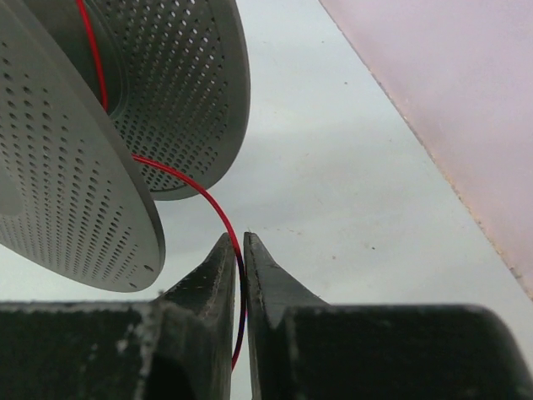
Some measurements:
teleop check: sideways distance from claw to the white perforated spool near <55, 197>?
5.7 centimeters to the left

